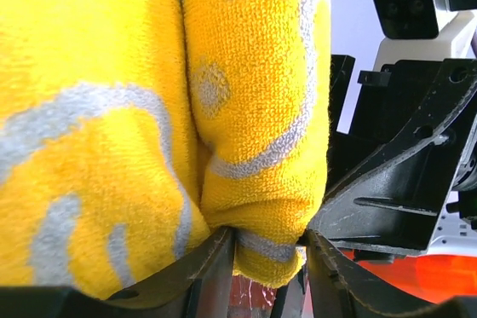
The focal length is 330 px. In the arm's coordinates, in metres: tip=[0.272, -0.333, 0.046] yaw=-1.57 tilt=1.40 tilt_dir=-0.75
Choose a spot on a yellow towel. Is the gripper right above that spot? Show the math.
Yellow towel: at (163, 113)
Going straight down, the gripper lands at: (269, 237)
Offset right in the image ~ -0.030 m
Offset up in the image ~ 0.050 m
Image right, in the arm's axes = (cos(yaw), sin(yaw)) = (cos(-1.57), sin(-1.57)) = (0.001, -1.000)
Image up, in the arm's axes = (-sin(yaw), cos(yaw)) = (1.000, 0.001)
Move = offset right * image right + offset up * image up = -0.030 * (0.001, -1.000) + 0.050 * (1.000, 0.001) = (0.050, 0.030) m
Goal = tip + move = (0.272, -0.333) + (0.050, 0.030) = (0.322, -0.303) m
Length of the move = sqrt(0.050**2 + 0.030**2) = 0.058 m
Lined up (within 0.02 m)? 0.058 >= 0.02, so no
